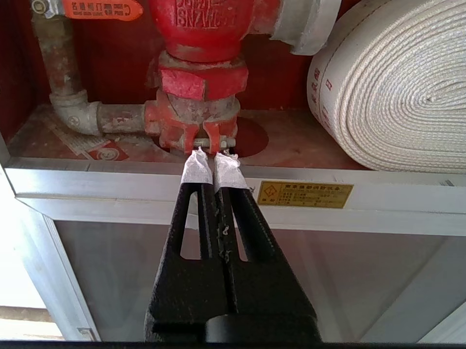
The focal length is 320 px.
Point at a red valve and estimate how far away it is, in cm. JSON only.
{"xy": [202, 58], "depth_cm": 28.9}
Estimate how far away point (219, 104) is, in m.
0.323
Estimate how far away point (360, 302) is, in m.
0.457
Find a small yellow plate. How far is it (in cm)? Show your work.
Position in the image: (304, 194)
Endpoints: (259, 192), (348, 196)
Apparent span = sqrt((348 - 259)**2 + (196 - 192)**2) = 89 px
Real span ~ 9.1 cm
Depth = focal length * real span / apparent span = 320 * 9.1 / 89 = 32.7 cm
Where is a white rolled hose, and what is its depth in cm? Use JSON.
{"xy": [411, 87], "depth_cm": 28.8}
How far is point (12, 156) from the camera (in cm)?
33.9
